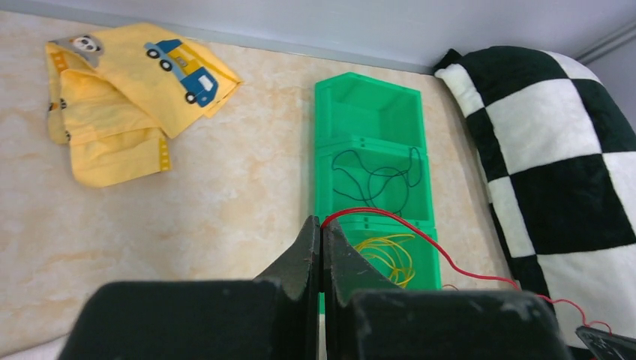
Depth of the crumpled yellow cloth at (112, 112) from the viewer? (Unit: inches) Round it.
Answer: It's 16 in away.
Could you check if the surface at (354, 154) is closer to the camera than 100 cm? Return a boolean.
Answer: true
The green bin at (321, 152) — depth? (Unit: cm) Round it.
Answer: The camera is 50 cm from the green bin at (321, 152).
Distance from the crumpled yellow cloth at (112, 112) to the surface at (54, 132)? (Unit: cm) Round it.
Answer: About 7 cm, straight-line.
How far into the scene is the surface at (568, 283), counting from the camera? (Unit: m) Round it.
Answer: I'd estimate 0.53 m.
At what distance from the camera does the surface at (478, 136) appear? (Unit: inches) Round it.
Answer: Roughly 25 in.
